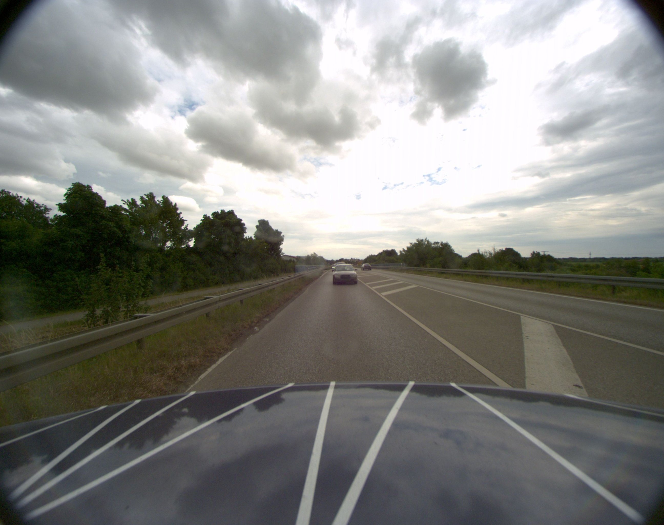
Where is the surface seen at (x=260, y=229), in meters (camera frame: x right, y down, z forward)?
(-9.33, -4.55, 29.75)

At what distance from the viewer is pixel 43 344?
8.17 m

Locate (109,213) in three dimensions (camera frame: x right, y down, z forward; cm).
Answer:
(-1411, -326, 1466)

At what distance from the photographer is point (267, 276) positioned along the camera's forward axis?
27.5 metres

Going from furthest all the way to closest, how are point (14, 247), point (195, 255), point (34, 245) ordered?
point (195, 255), point (34, 245), point (14, 247)

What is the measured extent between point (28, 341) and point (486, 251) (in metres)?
28.1

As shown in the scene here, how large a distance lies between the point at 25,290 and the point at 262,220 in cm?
2219

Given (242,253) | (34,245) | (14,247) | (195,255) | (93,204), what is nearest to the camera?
(14,247)

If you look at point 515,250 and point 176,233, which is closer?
point 176,233

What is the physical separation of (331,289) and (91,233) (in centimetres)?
1441

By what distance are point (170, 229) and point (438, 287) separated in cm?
2108

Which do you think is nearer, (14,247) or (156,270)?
(14,247)

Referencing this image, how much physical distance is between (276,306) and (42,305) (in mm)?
12930

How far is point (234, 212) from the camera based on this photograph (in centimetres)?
2357

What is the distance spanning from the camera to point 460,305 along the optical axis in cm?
810

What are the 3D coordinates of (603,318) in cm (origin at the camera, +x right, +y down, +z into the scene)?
(689, 136, 594)

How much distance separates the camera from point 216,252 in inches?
970

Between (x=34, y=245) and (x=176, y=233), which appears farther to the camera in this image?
(x=176, y=233)

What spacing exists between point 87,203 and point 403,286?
19587mm

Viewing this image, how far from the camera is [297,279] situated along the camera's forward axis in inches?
640

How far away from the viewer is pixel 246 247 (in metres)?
25.3

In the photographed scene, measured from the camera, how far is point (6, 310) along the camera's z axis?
1047cm

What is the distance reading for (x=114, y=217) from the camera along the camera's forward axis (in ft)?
48.2
